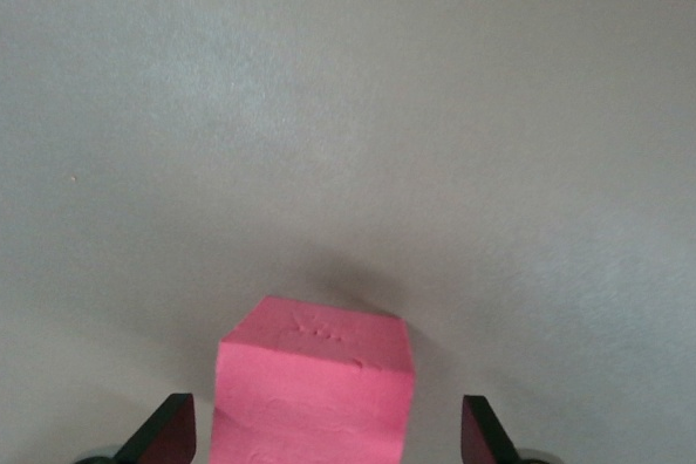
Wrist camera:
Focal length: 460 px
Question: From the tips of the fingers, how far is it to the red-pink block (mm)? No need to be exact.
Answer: 31

